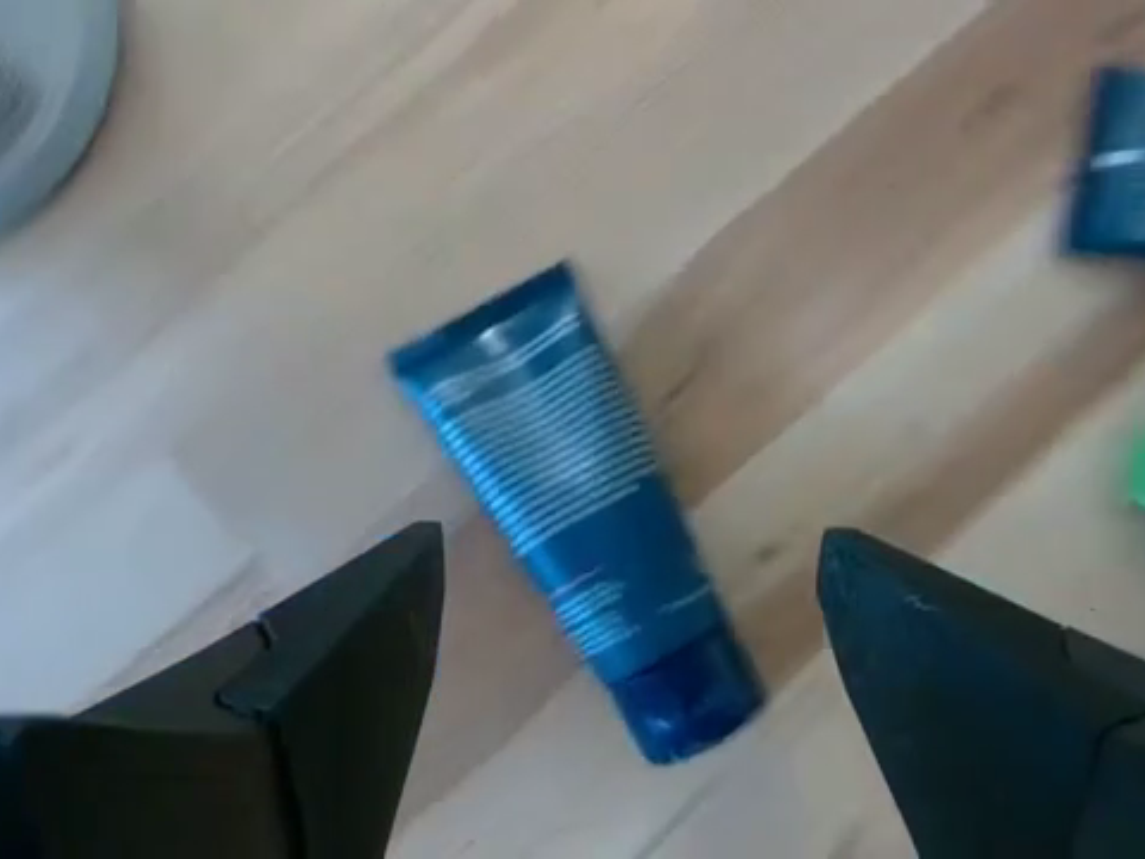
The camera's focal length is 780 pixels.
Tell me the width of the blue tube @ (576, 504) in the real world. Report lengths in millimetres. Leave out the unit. 33
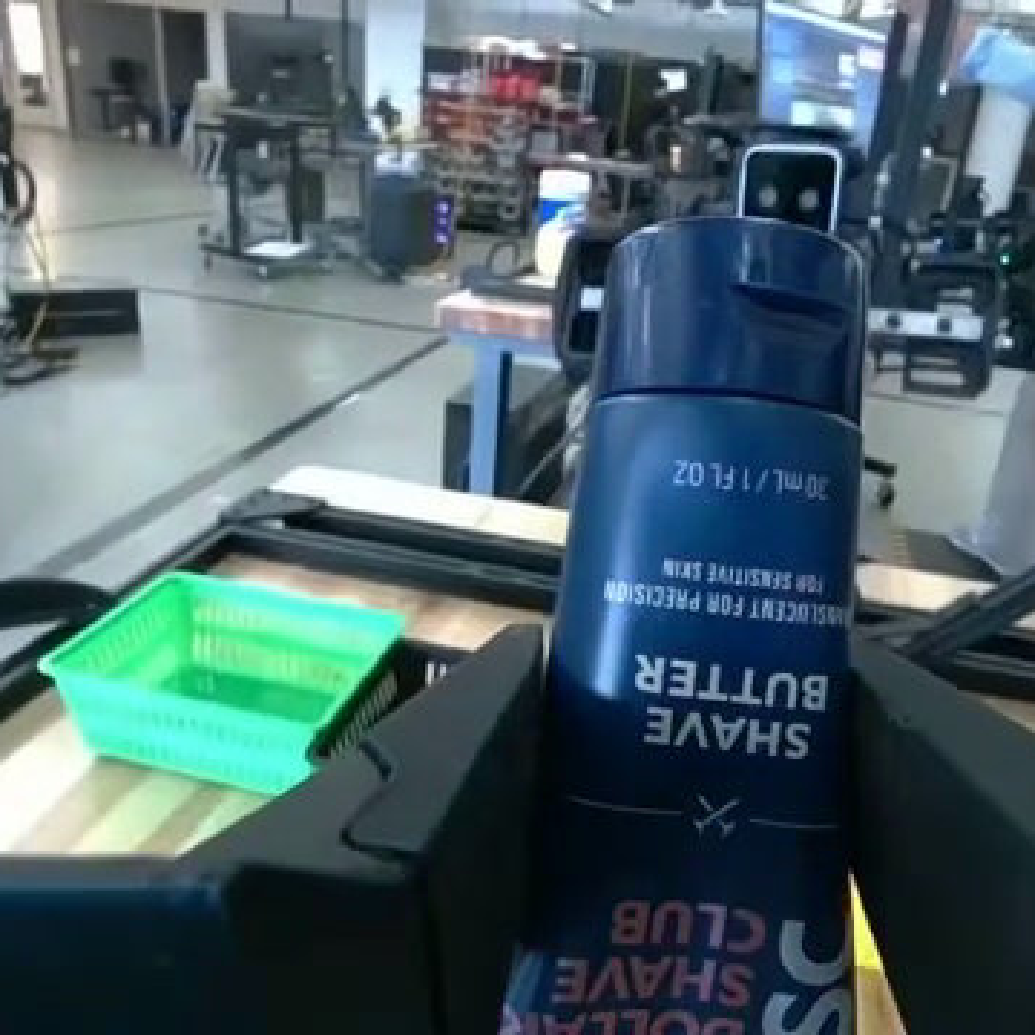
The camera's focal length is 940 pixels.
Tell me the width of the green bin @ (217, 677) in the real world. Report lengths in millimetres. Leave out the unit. 161
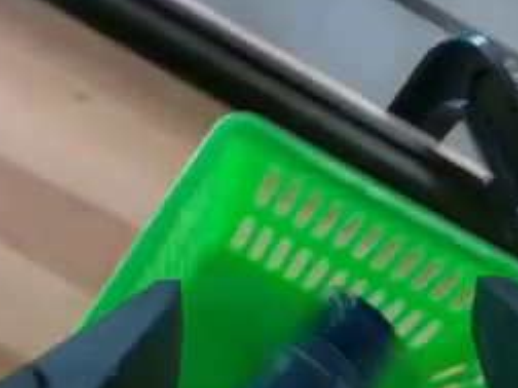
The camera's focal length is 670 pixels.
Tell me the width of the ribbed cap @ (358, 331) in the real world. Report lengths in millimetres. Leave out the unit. 23
